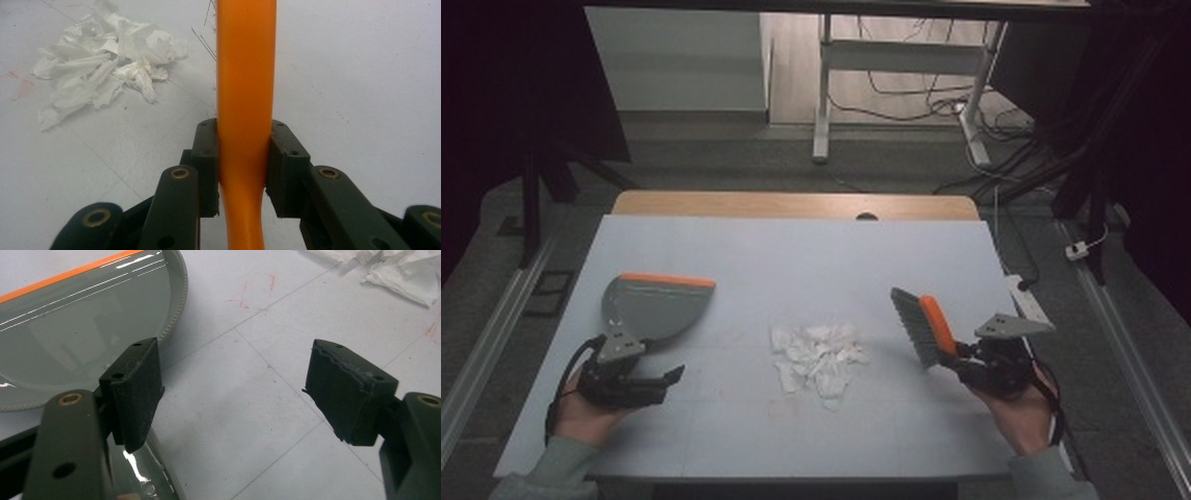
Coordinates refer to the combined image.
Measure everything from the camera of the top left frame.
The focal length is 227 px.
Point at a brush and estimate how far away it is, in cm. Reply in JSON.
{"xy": [246, 82], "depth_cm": 8.4}
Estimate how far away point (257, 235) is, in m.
0.096
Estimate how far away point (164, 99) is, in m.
0.207
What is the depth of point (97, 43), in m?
0.254
